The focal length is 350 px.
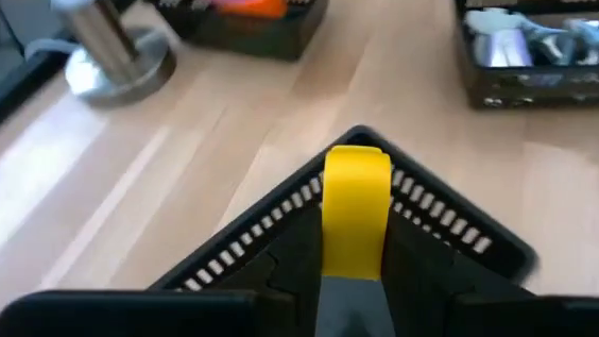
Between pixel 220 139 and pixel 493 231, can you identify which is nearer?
pixel 493 231

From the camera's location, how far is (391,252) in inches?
3.47

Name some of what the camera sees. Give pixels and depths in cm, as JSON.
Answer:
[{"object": "black slotted basket", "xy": [441, 224], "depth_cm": 18.4}]

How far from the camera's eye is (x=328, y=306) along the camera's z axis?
0.650ft

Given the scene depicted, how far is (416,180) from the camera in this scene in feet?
0.59

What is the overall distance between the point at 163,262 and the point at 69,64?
0.23 metres

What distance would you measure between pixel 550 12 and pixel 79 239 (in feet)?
1.34

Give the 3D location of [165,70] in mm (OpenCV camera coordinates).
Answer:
(-124, -91, 324)

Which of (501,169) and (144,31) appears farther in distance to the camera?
(144,31)

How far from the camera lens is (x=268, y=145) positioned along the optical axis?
271mm

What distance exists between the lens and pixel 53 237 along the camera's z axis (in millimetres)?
248

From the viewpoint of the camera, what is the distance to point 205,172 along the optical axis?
0.866ft

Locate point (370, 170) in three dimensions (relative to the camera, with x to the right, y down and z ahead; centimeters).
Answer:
(1.9, 0.1, 8.9)

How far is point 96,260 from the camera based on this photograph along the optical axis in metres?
0.23

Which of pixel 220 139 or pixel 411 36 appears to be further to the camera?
pixel 411 36

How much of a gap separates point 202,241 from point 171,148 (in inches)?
3.53

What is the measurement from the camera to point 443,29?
324 millimetres

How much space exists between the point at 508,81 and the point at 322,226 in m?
0.21
